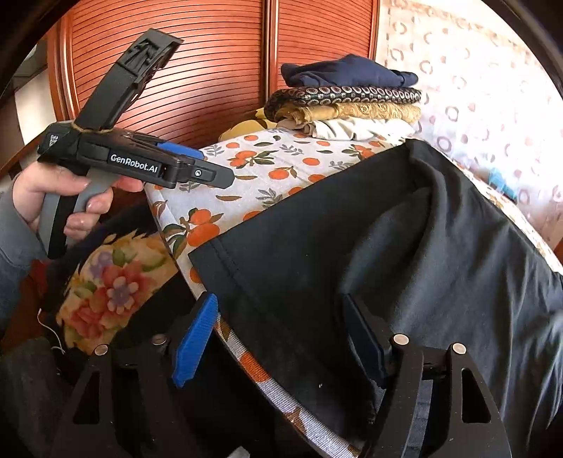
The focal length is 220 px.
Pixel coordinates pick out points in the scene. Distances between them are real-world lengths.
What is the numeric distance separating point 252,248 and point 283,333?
0.052 m

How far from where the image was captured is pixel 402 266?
11.7 cm

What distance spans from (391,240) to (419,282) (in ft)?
0.111

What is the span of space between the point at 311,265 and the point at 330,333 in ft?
0.135

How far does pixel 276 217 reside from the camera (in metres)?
0.144

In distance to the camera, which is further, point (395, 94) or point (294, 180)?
point (395, 94)

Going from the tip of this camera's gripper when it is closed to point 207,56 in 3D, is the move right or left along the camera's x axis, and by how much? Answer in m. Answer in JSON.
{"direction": "left", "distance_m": 0.211}

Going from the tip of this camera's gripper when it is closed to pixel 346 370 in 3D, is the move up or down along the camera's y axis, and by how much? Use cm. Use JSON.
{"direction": "down", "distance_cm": 2.6}

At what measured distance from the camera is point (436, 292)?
0.109 m

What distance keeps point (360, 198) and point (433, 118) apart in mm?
1952

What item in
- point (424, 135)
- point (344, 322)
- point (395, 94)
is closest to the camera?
point (344, 322)

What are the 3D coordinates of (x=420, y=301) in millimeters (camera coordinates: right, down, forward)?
(80, 36, 103)

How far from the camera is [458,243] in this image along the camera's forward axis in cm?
12.8

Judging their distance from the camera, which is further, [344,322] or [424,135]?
[424,135]

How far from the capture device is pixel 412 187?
177 millimetres

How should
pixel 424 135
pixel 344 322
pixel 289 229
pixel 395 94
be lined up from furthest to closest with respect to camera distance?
pixel 424 135, pixel 395 94, pixel 289 229, pixel 344 322

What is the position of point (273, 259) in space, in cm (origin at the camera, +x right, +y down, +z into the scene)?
(-0.4, 1.2, 12.6)

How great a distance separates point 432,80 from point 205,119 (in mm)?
1840

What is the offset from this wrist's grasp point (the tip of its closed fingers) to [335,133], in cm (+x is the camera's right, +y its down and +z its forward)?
(7.1, -17.1, 12.3)

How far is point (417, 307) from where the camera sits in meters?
0.101

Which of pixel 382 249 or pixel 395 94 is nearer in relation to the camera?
pixel 382 249

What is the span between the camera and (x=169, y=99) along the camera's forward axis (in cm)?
46.6

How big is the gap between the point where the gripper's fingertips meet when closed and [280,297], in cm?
1.8

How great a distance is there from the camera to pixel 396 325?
94 millimetres

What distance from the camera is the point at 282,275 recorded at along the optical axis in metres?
0.120

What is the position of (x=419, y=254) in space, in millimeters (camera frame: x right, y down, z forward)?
(87, 10, 116)

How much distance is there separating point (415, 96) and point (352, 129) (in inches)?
7.73
